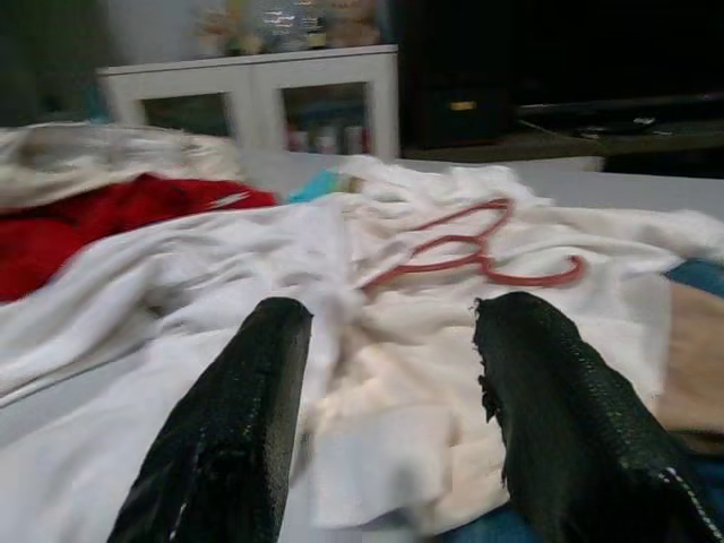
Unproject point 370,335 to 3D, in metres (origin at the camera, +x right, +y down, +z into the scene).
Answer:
(0.005, 0.045, 0.305)

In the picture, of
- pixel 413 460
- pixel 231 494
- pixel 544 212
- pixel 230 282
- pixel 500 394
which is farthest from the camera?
pixel 544 212

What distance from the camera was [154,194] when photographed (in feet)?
1.548

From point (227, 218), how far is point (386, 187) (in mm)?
233

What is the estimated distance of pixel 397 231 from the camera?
47.4 centimetres

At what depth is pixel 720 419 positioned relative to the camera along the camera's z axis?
7.49 inches

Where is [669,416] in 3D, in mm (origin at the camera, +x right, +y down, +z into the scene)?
(130, 63, 192)

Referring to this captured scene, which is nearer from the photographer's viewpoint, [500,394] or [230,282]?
[500,394]

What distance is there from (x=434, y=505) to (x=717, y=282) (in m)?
0.242

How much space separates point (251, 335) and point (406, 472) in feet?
0.440

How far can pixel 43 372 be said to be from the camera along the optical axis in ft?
1.000

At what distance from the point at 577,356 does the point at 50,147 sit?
0.630 metres

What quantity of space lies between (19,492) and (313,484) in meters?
0.125

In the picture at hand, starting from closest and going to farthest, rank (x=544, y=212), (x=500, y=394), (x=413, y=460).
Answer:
(x=500, y=394) → (x=413, y=460) → (x=544, y=212)

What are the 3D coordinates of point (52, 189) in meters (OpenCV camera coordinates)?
(-0.333, -0.084, 0.486)

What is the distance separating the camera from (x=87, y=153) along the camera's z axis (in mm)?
548

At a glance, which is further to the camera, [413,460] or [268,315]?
[413,460]

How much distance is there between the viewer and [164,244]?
0.327m

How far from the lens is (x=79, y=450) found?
204mm

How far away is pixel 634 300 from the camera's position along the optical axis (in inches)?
9.82

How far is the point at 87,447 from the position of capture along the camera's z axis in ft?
0.673

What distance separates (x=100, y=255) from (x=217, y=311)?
0.112m
